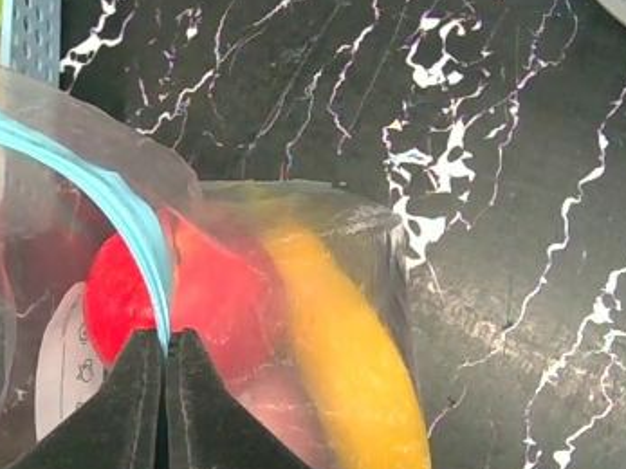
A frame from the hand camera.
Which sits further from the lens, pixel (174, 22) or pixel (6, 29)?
pixel (174, 22)
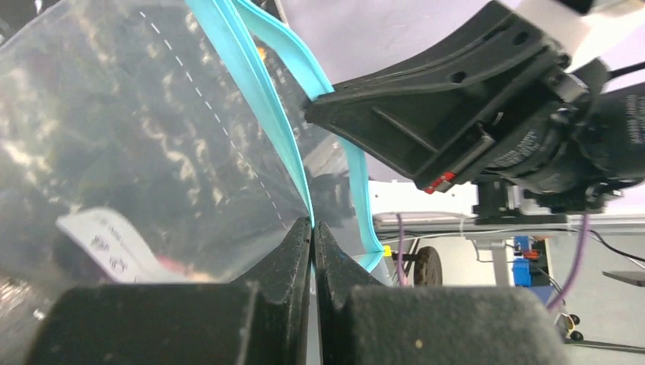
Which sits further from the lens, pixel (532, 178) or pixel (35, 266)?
pixel (35, 266)
